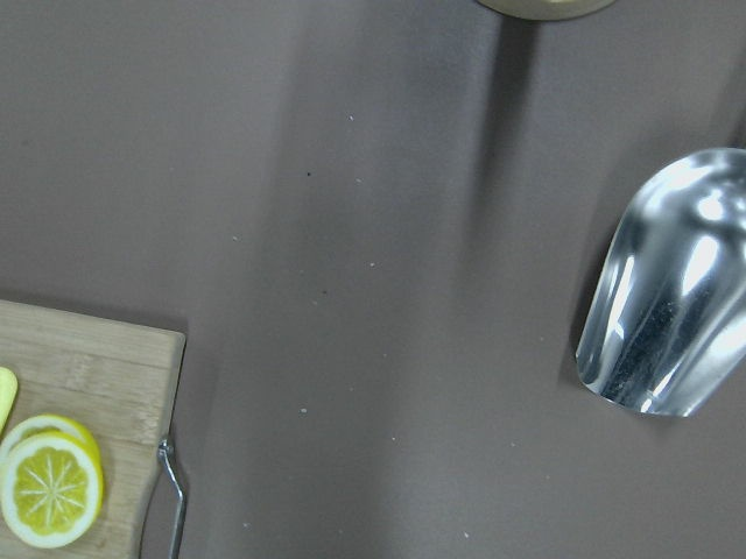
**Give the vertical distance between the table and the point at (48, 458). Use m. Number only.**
0.031

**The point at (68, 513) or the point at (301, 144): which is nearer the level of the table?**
point at (301, 144)

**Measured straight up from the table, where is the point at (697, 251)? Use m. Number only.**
0.028

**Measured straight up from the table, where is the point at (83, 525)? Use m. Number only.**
0.032

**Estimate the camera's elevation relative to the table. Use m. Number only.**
0.319

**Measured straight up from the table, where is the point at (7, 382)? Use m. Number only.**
0.018

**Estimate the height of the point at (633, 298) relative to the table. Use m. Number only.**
0.025

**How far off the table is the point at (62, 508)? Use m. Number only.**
0.032

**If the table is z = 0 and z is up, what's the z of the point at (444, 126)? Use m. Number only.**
0.000

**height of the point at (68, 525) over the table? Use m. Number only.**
0.032

